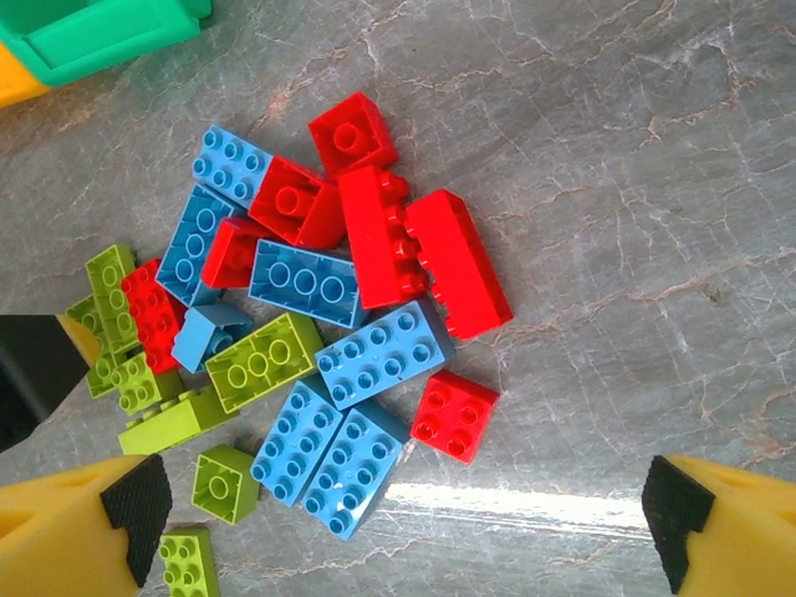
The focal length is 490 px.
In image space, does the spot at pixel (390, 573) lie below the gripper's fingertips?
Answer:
yes
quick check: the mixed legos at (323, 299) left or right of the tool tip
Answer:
left
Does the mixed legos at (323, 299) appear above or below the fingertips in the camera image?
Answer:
above
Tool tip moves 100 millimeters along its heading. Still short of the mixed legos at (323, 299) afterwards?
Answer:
yes
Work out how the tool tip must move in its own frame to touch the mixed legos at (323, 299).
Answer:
left 41 millimeters; down 40 millimeters; forward 157 millimeters
